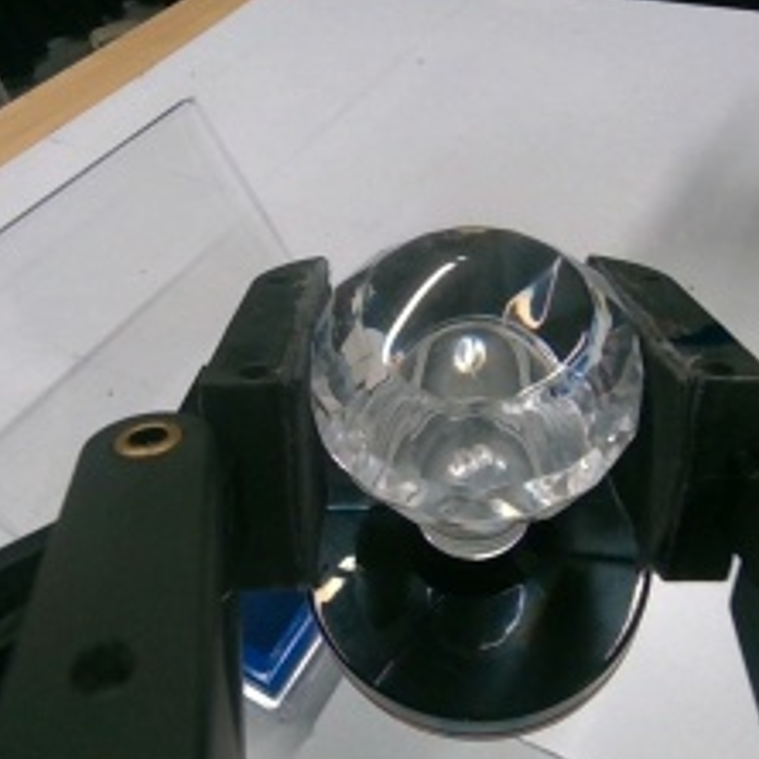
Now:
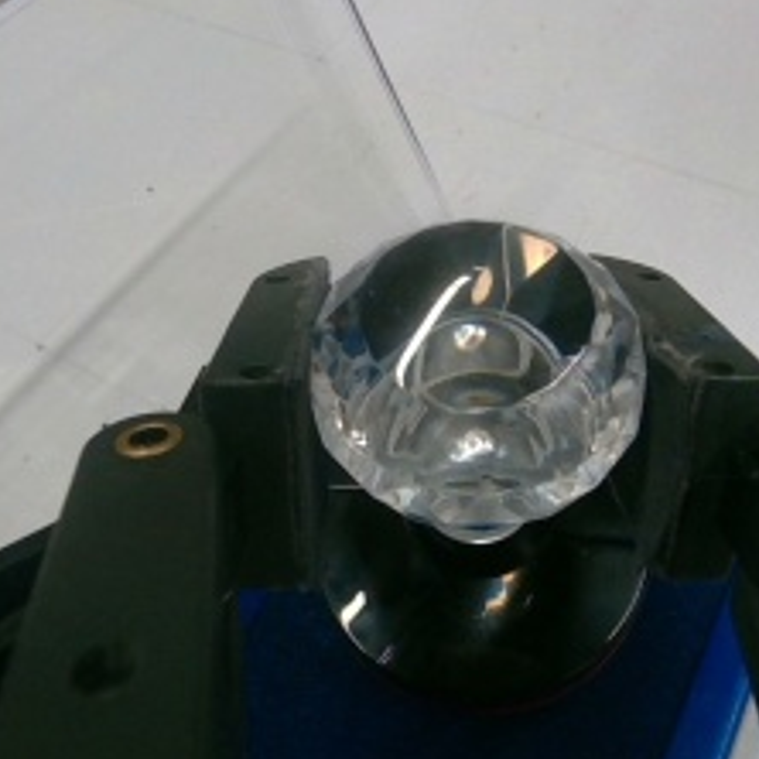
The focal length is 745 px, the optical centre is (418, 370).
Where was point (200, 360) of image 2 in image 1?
[166, 359]
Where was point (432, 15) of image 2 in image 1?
[322, 166]
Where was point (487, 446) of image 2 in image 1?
moved
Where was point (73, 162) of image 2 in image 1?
[97, 258]
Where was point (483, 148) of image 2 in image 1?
[341, 242]
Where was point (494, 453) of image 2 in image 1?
moved
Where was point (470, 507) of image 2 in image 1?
moved
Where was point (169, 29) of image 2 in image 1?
[159, 179]
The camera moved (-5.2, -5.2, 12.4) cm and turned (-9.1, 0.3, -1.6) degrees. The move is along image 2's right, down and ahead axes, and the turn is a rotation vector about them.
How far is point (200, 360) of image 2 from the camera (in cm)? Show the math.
In image 1: (166, 359)
Lens distortion: small
Corrected for the turn = (166, 359) rotated by (9.1, -0.3, 1.6) degrees = (160, 232)
Shift in y = 232 − 360 = -128 px
Pixels from centre = 232 − 370 = -138 px
Depth = (focal length × move down − pixels from centre × move ahead) ÷ shift = (745 × (-5.2) − (-138) × 12.4) ÷ (-128) = (-3874 − (-1711.2)) ÷ (-128) = -2162.8 ÷ (-128) = 16.9 cm
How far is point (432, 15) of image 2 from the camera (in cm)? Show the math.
In image 1: (322, 166)
Lens distortion: small
Corrected for the turn = (322, 166) rotated by (9.1, -0.3, 1.6) degrees = (320, 29)
Shift in x = 320 − 432 = -112 px
Pixels from centre = 320 − 418 = -98 px
Depth = (focal length × move right − pixels from centre × move ahead) ÷ shift = (745 × (-5.2) − (-98) × 12.4) ÷ (-112) = (-3874 − (-1215.2)) ÷ (-112) = -2658.8 ÷ (-112) = 23.7 cm
